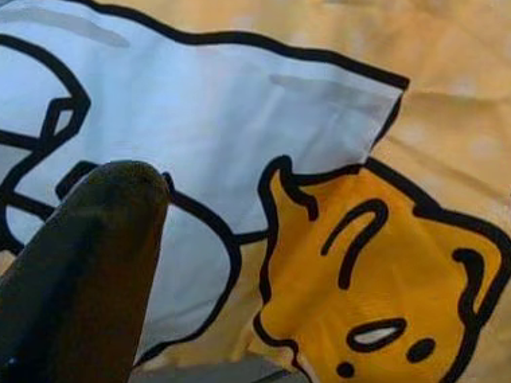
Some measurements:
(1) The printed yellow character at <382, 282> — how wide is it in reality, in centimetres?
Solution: 10.0 cm
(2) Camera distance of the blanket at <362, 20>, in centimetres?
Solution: 24.8 cm
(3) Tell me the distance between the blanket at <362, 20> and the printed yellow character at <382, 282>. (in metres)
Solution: 0.116 m
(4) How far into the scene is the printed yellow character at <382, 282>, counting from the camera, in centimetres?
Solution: 23.4 cm
